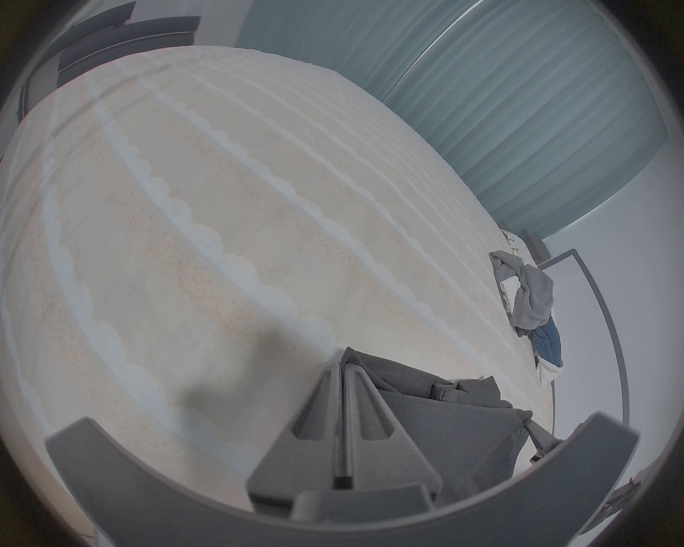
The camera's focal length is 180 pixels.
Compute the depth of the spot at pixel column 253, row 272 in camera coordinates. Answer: 0.101 metres
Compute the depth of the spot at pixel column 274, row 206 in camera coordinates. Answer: 0.128 metres
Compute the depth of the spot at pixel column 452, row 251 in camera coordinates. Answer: 0.268 metres
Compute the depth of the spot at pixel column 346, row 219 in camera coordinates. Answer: 0.161 metres
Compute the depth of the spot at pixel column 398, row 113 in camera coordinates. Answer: 1.000 metres
